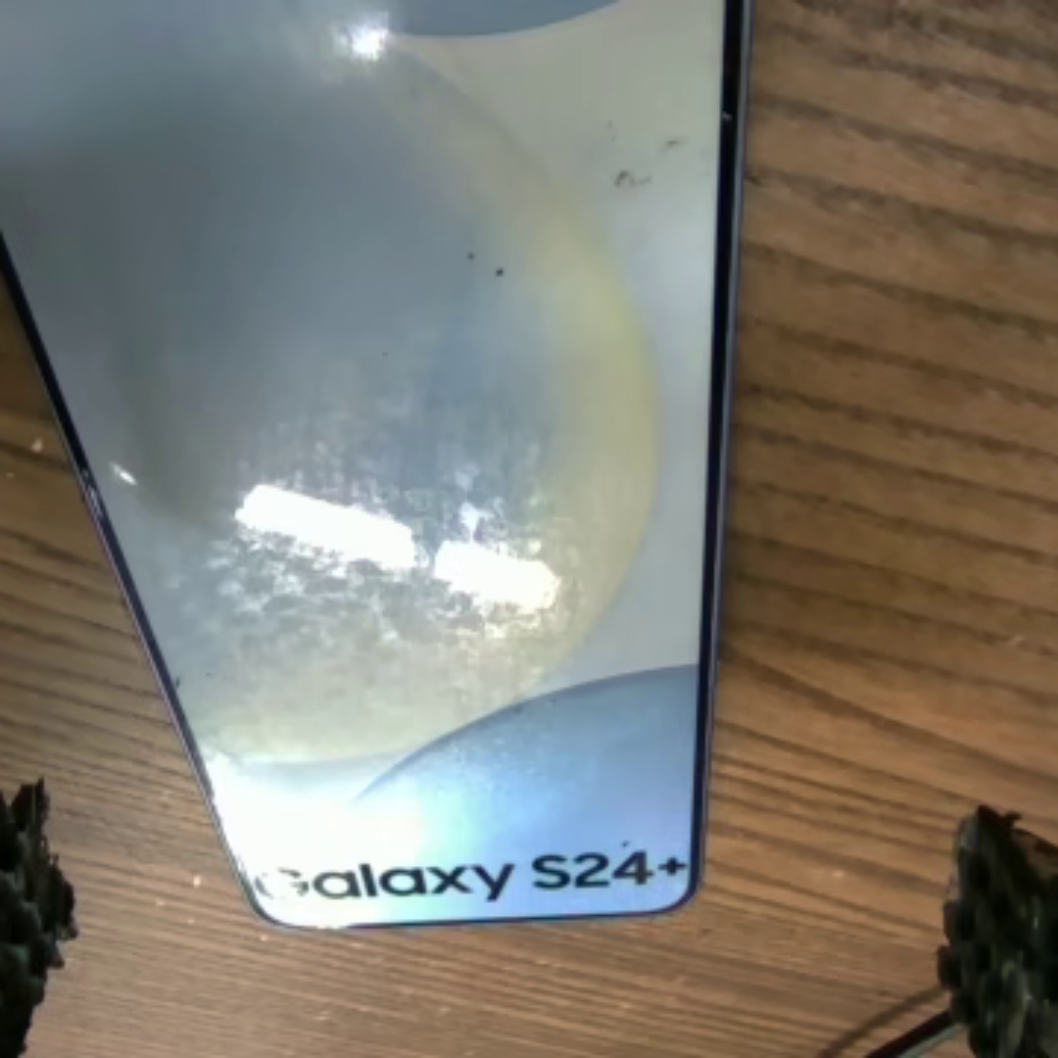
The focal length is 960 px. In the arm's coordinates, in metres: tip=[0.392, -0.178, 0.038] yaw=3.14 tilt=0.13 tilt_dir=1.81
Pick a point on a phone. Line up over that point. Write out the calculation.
Phone: at (362, 210)
Where the gripper would land: (496, 634)
Error right in the image ≈ -0.013 m
Error up in the image ≈ 0.055 m
Image right, in the arm's axes = (cos(yaw), sin(yaw)) = (cos(3.14), sin(3.14)) = (-1.000, 0.002)
Image up, in the arm's axes = (-sin(yaw), cos(yaw)) = (-0.002, -1.000)
Move = error right * image right + error up * image up = -0.013 * (-1.000, 0.002) + 0.055 * (-0.002, -1.000) = (0.013, -0.055) m
Goal = tip + move = (0.392, -0.178) + (0.013, -0.055) = (0.405, -0.233) m
Distance to move = sqrt(0.013^2 + (-0.055)^2) = 0.057 m
Lined up already (within 0.02 m)? 0.057 >= 0.02, so no
